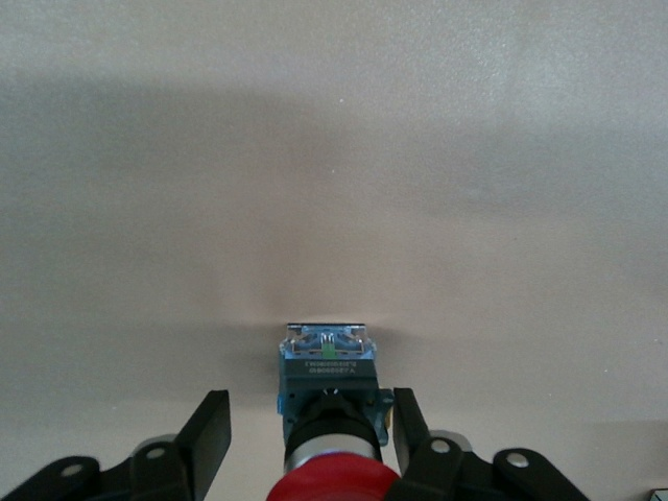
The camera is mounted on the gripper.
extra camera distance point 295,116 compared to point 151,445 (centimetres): 2.3
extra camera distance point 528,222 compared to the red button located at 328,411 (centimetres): 3.7
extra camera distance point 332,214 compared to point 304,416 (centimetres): 2.4
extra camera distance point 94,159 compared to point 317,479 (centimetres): 4.0
